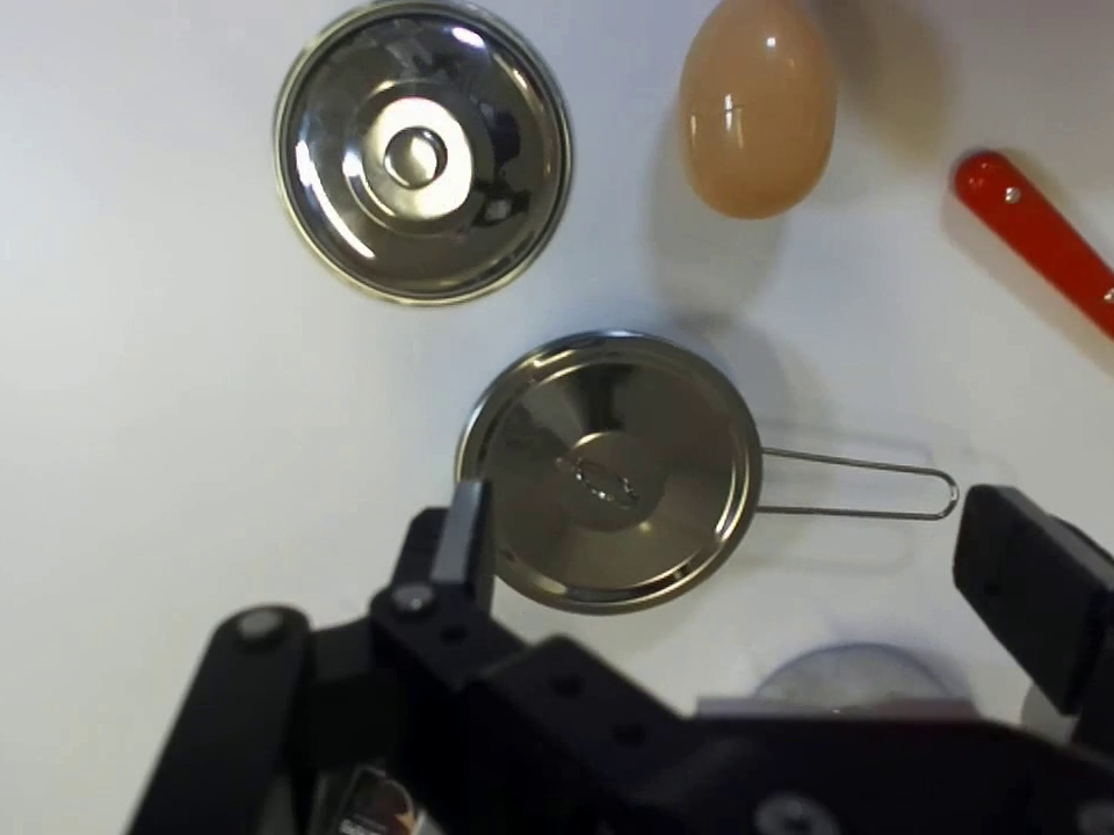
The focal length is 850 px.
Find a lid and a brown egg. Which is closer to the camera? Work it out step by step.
Lid: at (425, 140), depth ≈ 26.3 cm
Brown egg: at (760, 73), depth ≈ 22.3 cm
Depths: 22.3 < 26.3
Closer to the camera: brown egg
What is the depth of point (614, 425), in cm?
27.3
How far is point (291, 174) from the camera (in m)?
0.267
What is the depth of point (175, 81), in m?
0.260
